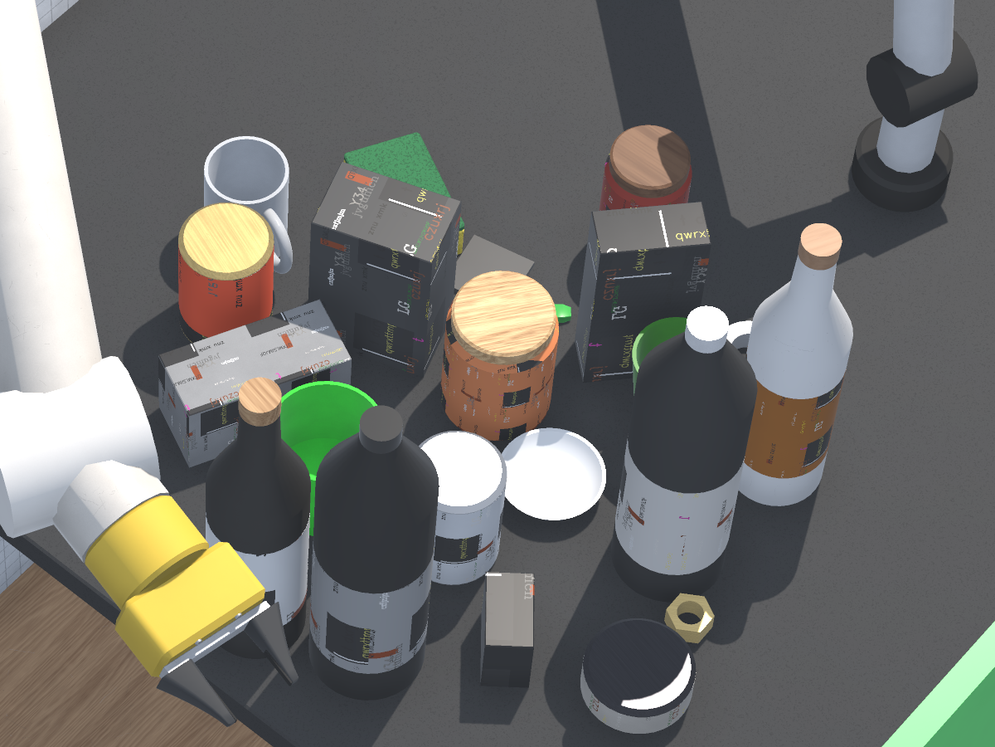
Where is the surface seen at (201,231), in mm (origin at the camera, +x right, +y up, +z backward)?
(-229, 109, -3239)

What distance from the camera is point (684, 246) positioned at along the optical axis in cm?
317.8

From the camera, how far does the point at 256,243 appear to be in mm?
3236

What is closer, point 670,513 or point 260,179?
point 670,513

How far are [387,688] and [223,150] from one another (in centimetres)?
47.2

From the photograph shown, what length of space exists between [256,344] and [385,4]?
1.372 feet

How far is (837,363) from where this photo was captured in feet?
10.21

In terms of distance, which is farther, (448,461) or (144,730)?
(144,730)

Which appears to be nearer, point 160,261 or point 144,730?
point 160,261

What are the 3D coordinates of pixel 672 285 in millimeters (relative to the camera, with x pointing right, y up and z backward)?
(135, 68, -3219)

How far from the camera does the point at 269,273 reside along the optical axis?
10.676ft

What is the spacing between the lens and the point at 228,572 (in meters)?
2.75

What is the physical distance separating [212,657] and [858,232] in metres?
0.66

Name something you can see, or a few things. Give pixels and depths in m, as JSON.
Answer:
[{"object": "bottle", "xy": [263, 510], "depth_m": 2.994}]

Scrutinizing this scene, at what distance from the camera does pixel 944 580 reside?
3231 mm

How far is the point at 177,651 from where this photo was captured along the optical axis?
2.71 metres

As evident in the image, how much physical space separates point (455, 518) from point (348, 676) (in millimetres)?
142

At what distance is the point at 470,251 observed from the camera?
11.069 feet
